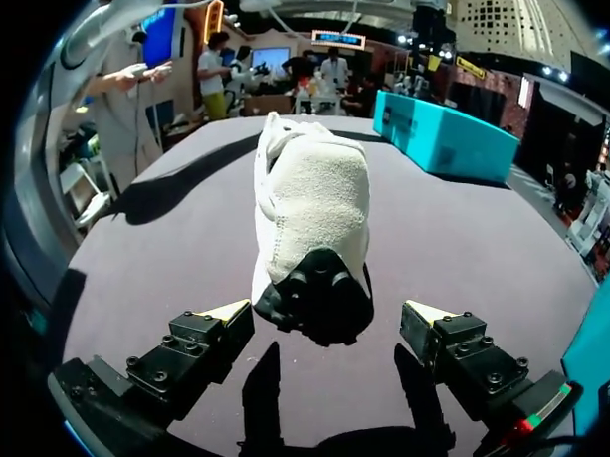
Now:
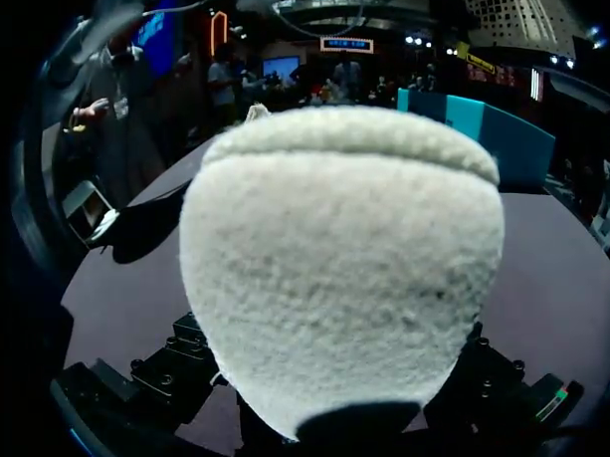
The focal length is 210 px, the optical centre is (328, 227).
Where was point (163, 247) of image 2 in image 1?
[176, 211]
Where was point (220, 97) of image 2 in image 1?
[209, 85]
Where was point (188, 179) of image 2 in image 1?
[189, 162]
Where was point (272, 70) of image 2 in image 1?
[261, 60]
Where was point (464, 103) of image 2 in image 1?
[428, 107]
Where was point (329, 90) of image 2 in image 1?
[316, 84]
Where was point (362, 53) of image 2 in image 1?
[353, 48]
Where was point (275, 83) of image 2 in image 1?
[263, 73]
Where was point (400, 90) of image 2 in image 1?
[379, 92]
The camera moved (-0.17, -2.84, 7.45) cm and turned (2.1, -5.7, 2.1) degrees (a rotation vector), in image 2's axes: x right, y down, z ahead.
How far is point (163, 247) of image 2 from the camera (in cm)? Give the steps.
In image 1: (176, 211)
Lens distortion: too large to triangulate
Estimated depth ≈ 18.1 cm
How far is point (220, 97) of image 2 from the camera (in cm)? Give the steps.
In image 1: (209, 85)
Lens distortion: too large to triangulate
Estimated depth ≈ 188.9 cm
